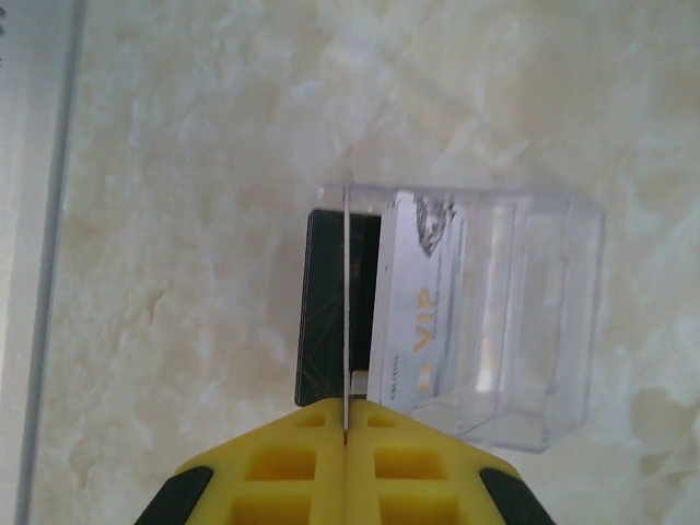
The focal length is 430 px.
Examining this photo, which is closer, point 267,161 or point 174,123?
point 267,161

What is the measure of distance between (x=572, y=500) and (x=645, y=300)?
0.332ft

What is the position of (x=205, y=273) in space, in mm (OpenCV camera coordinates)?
(-94, 5, 293)

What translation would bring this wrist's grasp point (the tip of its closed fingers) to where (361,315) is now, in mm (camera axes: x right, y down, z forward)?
(7, -13, 91)

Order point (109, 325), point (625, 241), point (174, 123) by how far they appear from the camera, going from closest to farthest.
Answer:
point (625, 241)
point (174, 123)
point (109, 325)

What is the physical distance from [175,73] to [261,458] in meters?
0.31

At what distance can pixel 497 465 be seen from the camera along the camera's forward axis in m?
0.07

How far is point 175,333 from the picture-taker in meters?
0.30

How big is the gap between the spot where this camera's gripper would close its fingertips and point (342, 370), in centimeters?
9.0

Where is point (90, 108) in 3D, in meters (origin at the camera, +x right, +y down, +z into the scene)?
(-0.202, -0.126, 0.341)

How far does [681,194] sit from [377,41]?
0.560 ft

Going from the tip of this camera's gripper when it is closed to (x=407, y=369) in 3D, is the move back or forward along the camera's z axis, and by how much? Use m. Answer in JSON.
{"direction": "forward", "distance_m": 0.087}

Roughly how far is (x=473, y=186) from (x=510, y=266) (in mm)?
45

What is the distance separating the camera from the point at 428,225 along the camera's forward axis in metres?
0.18

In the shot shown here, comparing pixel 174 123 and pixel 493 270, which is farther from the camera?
pixel 174 123

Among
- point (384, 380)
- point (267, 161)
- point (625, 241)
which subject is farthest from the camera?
point (267, 161)

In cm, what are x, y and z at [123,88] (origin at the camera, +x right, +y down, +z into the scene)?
(-16.8, -13.6, 32.6)

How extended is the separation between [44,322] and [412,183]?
0.34m

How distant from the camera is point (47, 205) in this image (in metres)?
0.37

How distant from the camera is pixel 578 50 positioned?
0.20 metres

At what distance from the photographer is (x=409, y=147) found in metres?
0.24

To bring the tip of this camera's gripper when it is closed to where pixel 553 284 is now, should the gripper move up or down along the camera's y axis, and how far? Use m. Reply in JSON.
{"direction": "up", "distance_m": 0.025}

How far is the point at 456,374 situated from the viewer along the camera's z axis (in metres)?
0.22

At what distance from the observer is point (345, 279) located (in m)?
0.18

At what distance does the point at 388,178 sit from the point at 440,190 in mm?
30

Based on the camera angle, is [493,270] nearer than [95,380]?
Yes

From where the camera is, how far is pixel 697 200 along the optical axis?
185mm
